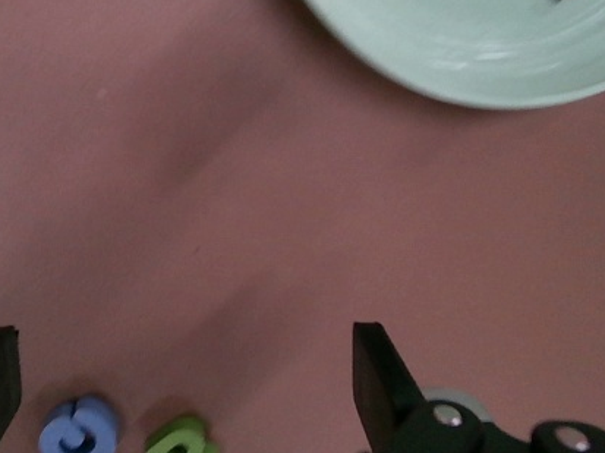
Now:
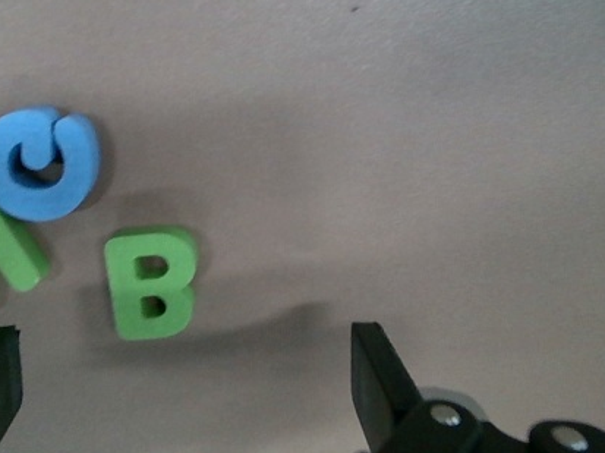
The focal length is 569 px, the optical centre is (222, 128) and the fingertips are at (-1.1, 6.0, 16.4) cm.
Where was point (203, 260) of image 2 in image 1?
[205, 424]
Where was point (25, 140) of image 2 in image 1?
[62, 435]
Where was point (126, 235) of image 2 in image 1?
[153, 444]
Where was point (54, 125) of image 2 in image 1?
[73, 416]
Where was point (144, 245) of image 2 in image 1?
[166, 443]
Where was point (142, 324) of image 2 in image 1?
out of view
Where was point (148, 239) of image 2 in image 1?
[167, 439]
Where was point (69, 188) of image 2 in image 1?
[104, 443]
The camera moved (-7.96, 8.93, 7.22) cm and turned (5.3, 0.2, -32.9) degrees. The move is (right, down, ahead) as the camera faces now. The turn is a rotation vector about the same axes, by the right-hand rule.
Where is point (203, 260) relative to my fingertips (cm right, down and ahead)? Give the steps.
Same point in image 1: (205, 424)
Lens distortion: small
With the camera's turn undone = (205, 424) rotated by (-5.3, -0.2, 32.9) degrees = (21, 430)
Parallax in x = 21 - 203 = -182 px
Pixels from centre = 21 - 222 = -201 px
Depth = (focal length * move right - pixels from centre * move ahead) / parallax = (569 * (-7.96) - (-201) * 7.22) / (-182) = (-4529.24 - (-1451.22)) / (-182) = -3078.02 / (-182) = 16.9 cm
Right of the camera = (x - centre x) * depth / focal length = (203 - 222) * 16.9 / 569 = -0.6 cm
Down from the camera = (y - centre y) * depth / focal length = (260 - 128) * 16.9 / 569 = 3.9 cm
Offset = (right, down, depth) - fingertips = (-0.6, 3.9, 16.9) - (-1.1, 6.0, 16.4) = (0.5, -2.1, 0.5) cm
Between the fingers? no
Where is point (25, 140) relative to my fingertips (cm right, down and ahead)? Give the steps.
Same point in image 1: (62, 435)
Lens distortion: small
With the camera's turn undone = (62, 435) rotated by (-5.3, -0.2, 32.9) degrees = (-111, 357)
Parallax in y = 357 - 140 = 217 px
Pixels from centre = 357 - 128 = 229 px
Depth = (focal length * move down - pixels from centre * move ahead) / parallax = (569 * 8.93 - 229 * 7.22) / 217 = (5081.17 - 1653.38) / 217 = 3427.79 / 217 = 15.8 cm
Right of the camera = (x - centre x) * depth / focal length = (25 - 222) * 15.8 / 569 = -5.5 cm
Down from the camera = (y - centre y) * depth / focal length = (140 - 128) * 15.8 / 569 = 0.3 cm
Offset = (right, down, depth) - fingertips = (-5.5, 0.3, 15.8) - (-1.1, 6.0, 16.4) = (-4.4, -5.7, -0.6) cm
Between the fingers? no
